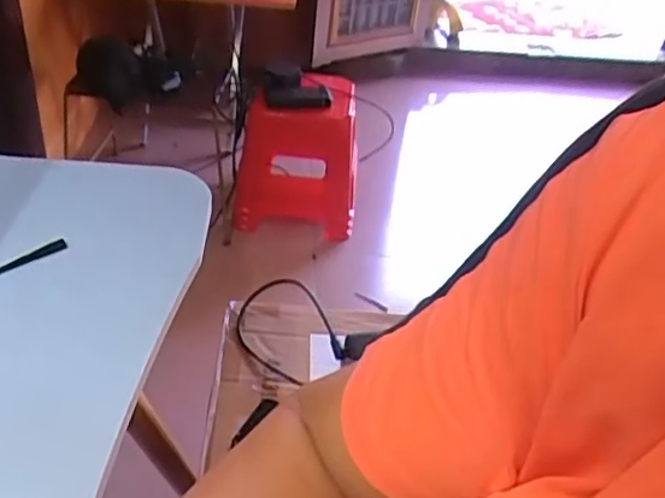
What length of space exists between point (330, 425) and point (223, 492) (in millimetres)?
60

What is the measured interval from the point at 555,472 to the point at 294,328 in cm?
63.2

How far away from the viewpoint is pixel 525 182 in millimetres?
2816

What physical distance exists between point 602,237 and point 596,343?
0.034 m

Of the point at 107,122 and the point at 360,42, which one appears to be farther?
the point at 360,42

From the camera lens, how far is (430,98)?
8.596 ft

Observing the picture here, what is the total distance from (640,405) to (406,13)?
2.518 m

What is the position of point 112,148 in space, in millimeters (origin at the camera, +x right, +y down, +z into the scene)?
(-743, -340, 2270)

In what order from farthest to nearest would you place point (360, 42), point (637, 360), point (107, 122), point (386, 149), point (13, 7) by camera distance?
point (360, 42)
point (107, 122)
point (386, 149)
point (13, 7)
point (637, 360)

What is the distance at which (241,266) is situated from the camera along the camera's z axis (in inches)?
69.43

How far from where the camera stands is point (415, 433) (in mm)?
270

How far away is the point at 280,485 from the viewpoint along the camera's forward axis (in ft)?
0.987

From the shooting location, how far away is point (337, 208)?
5.754ft

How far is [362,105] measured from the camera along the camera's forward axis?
1.786 m

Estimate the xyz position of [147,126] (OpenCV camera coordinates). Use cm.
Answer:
(-61.3, -40.5, 223.3)

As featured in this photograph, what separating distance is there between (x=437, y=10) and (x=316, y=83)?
1187mm

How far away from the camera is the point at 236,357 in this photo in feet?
2.638

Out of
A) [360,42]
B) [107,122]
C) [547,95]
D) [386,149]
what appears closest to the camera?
[386,149]

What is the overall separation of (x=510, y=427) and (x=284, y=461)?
0.111 m

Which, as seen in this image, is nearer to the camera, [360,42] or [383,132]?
[383,132]

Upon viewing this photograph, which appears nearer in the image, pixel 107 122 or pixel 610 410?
pixel 610 410

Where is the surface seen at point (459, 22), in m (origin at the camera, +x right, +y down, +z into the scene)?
(0.495, -0.889, 2.715)

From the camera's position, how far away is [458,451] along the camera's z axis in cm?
26.2
